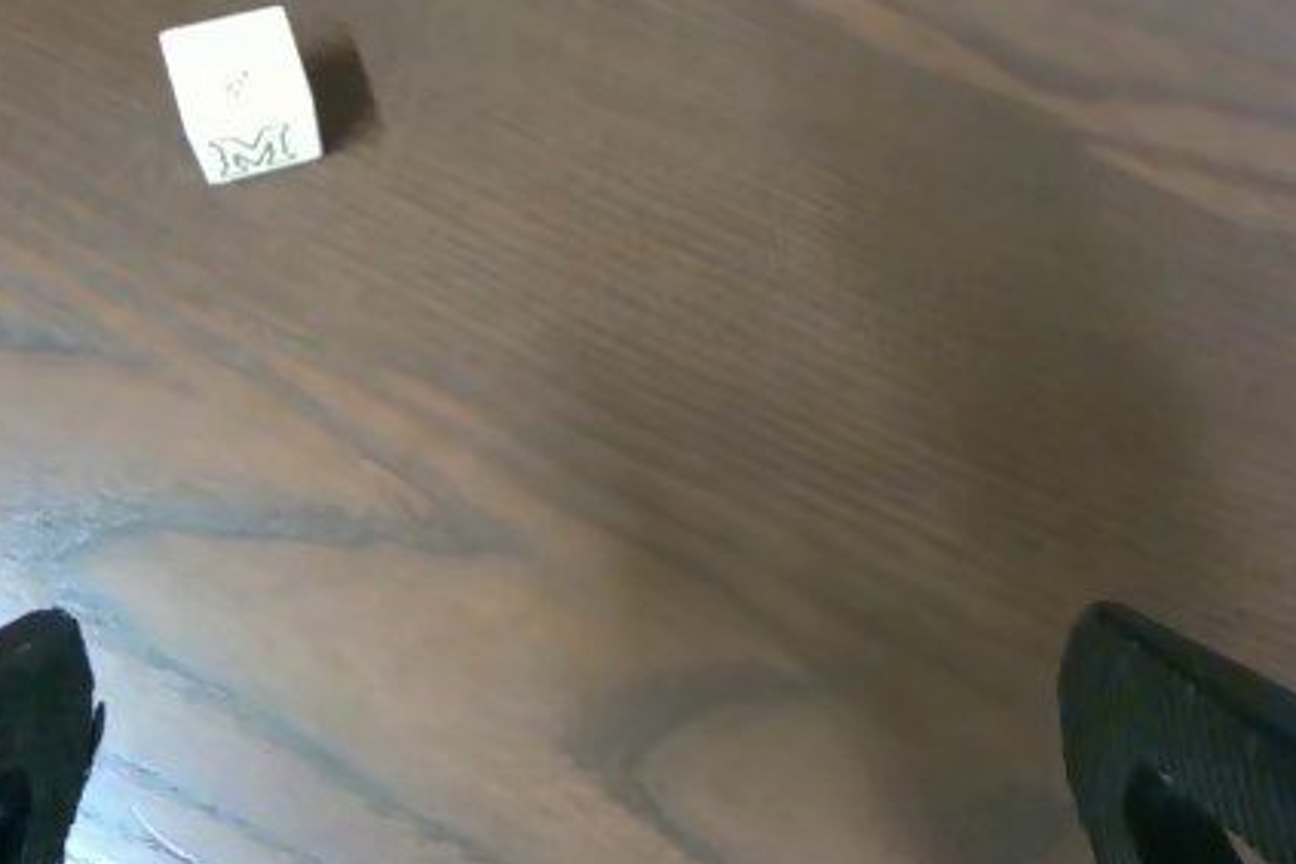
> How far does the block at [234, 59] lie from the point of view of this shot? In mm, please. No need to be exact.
approximately 239 mm
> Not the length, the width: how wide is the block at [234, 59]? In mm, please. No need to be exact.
approximately 30 mm
